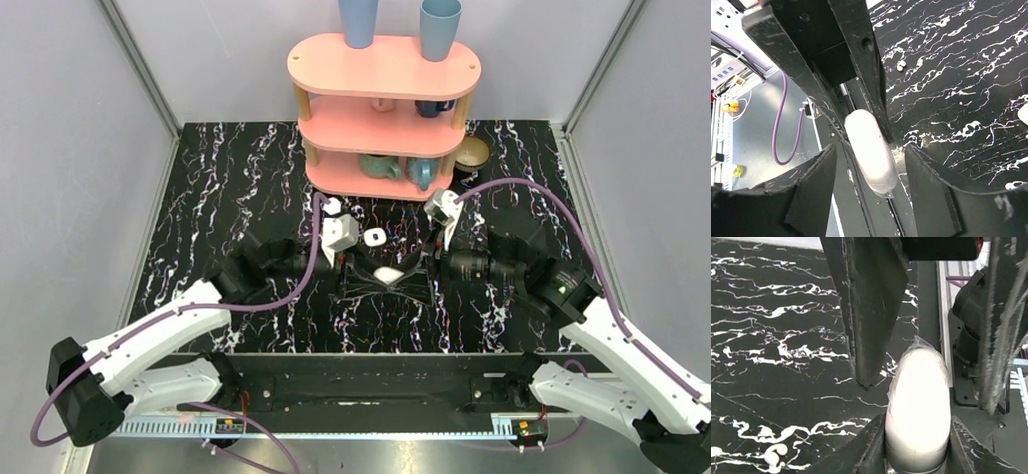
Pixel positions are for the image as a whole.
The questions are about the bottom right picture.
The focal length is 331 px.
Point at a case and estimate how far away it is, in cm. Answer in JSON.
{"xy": [917, 403], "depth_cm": 11.8}
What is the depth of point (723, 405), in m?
0.43
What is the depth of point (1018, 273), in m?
0.10
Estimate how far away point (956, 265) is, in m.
0.68
